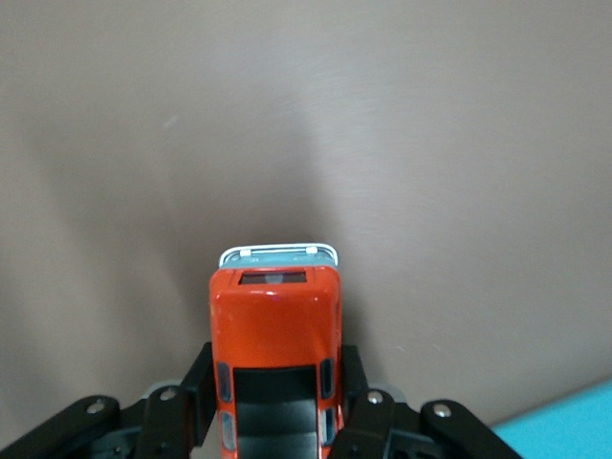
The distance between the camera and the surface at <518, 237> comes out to 183 mm.
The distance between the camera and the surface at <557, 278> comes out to 187 mm.
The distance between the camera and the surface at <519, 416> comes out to 193 mm.
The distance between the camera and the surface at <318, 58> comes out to 167 mm.
